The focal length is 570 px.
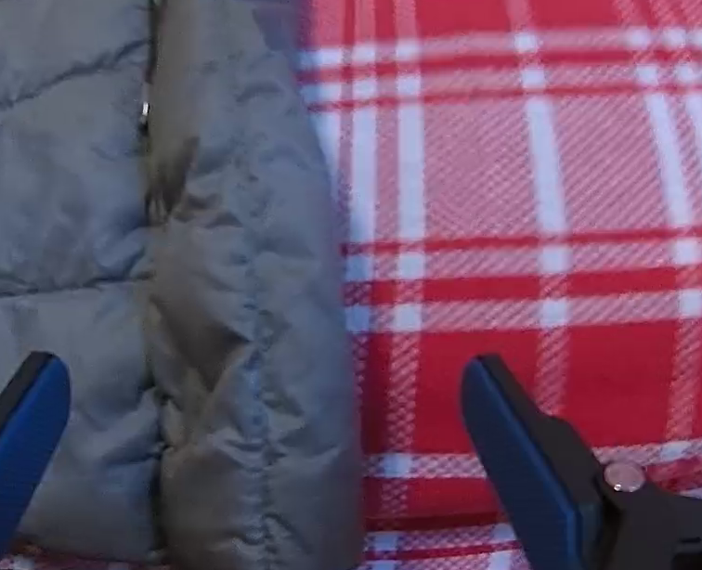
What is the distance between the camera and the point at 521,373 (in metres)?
0.148

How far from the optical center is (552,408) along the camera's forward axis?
0.145 m

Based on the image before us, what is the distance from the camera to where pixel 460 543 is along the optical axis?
14.5cm

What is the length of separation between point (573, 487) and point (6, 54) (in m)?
0.237

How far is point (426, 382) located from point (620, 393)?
0.055m

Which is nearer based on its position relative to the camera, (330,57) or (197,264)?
(197,264)

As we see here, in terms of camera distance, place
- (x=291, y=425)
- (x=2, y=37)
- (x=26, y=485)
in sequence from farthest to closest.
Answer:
(x=2, y=37), (x=291, y=425), (x=26, y=485)

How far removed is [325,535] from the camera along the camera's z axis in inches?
4.66

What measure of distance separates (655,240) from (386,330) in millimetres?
82

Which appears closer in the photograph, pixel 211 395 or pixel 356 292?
pixel 211 395

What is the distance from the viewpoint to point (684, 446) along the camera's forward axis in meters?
0.138

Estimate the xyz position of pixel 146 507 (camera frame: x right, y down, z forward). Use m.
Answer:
(-0.052, 0.061, 0.137)

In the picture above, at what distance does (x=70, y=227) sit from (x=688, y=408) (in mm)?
189

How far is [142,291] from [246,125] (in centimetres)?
5.4

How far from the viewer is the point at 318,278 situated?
0.422 feet

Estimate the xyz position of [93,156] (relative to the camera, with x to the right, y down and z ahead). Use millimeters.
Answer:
(-80, -39, 162)

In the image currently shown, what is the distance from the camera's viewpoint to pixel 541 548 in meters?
0.079

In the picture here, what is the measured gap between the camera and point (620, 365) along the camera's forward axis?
0.143m

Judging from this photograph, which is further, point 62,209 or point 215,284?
point 62,209

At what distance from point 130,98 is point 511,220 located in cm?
12.5

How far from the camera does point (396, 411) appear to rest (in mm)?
151

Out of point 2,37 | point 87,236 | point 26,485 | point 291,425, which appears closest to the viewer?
point 26,485

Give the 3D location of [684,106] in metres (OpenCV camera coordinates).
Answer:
(0.110, -0.052, 0.155)
